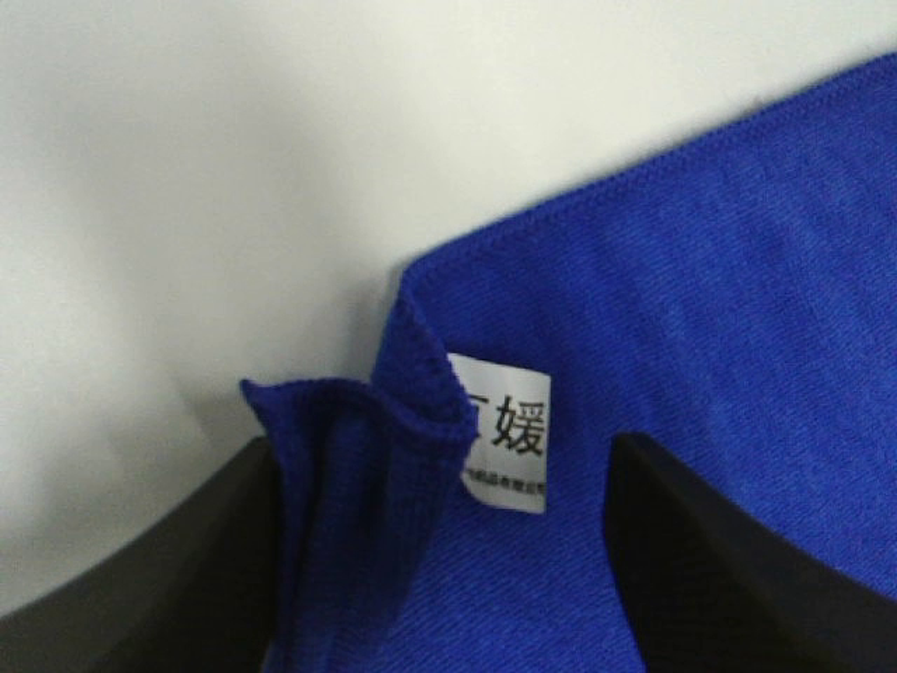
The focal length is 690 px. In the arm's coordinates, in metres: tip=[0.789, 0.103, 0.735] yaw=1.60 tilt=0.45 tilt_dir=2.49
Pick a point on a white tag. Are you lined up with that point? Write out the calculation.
White tag: pixel (508, 435)
Spot straight below the gripper: (441, 484)
Offset right in the picture ≈ 0.013 m
Offset up in the picture ≈ 0.008 m
Picture right, in the arm's axes = (cos(yaw), sin(yaw)) = (cos(1.60), sin(1.60)) = (-0.029, 1.000)
Picture up, in the arm's axes = (-sin(yaw), cos(yaw)) = (-1.000, -0.029)
Move = offset right × picture right + offset up × picture up = 0.013 × (-0.029, 1.000) + 0.008 × (-1.000, -0.029) = (-0.008, 0.013) m
New position = tip + move = (0.789, 0.103) + (-0.008, 0.013) = (0.781, 0.116) m
Length of the move = √((-0.008)² + 0.013²) = 0.015 m
Lined up (within 0.02 m)? 0.015 < 0.02, so yes
